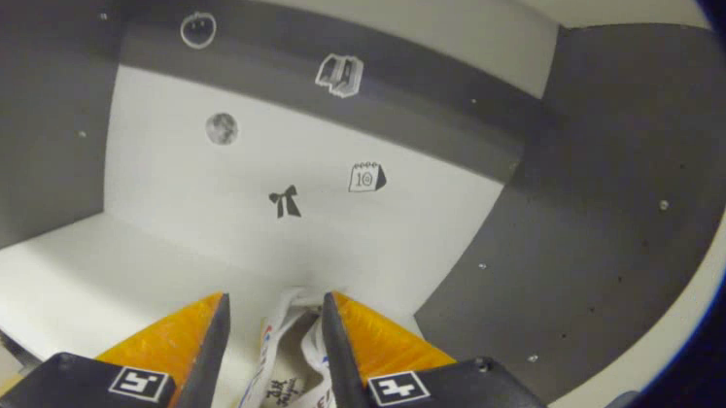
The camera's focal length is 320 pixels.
**Give the depth of point x=47, y=75 relative to the camera. Tell me briefly.**
Close to 5.7 inches.

**Point x=284, y=251 nearer to the lens than point x=401, y=34? Yes or no?**
no

**Is point x=449, y=322 farther from the camera than point x=330, y=39? Yes or no?**
yes

**Camera-to-point x=66, y=215 range? Tell me briefly.**
Roughly 9.7 inches.

**In this picture, how far from the camera is point x=119, y=107? Tell me briefly.**
Estimated at 10.6 inches.

**Distance of point x=284, y=251 relative to point x=401, y=34? Tell me briefly.**
About 12.1 inches, straight-line.

